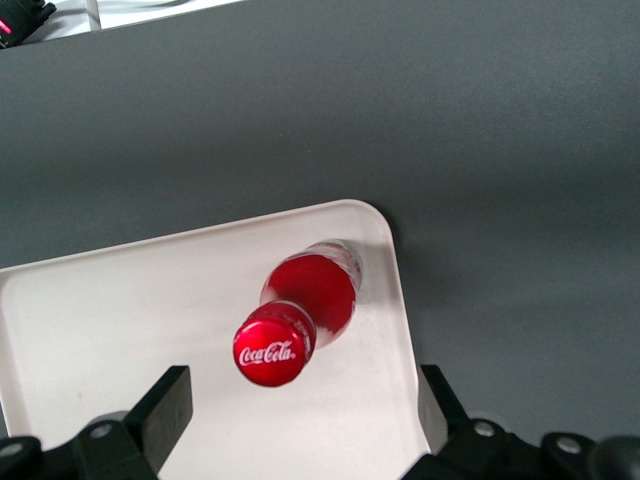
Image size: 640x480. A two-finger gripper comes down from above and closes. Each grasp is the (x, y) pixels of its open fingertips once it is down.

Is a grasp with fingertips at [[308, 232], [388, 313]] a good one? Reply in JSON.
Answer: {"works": false, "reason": "misses"}

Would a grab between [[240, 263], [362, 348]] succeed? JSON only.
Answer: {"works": true}

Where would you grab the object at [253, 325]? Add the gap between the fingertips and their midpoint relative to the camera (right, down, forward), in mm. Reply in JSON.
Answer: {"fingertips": [[238, 291], [335, 360]], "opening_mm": 50, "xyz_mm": [-16, 36, 163]}

